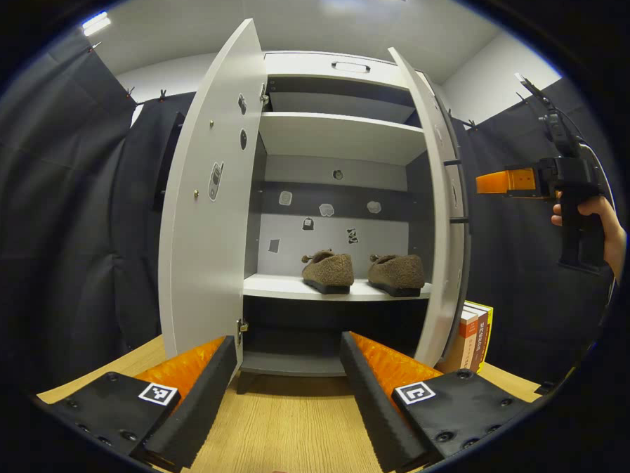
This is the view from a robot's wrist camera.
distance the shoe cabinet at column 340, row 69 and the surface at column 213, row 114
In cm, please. 50.6 cm
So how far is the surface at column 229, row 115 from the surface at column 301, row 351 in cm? 61.8 cm
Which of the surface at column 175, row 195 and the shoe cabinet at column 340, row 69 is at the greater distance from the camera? The shoe cabinet at column 340, row 69
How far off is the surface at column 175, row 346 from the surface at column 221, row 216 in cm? 20.3 cm
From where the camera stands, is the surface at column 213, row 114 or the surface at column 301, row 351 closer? The surface at column 213, row 114
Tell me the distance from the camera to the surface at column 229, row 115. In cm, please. 27.2 cm
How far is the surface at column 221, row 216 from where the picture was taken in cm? 29.4 cm
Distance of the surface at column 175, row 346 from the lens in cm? 16.5 cm
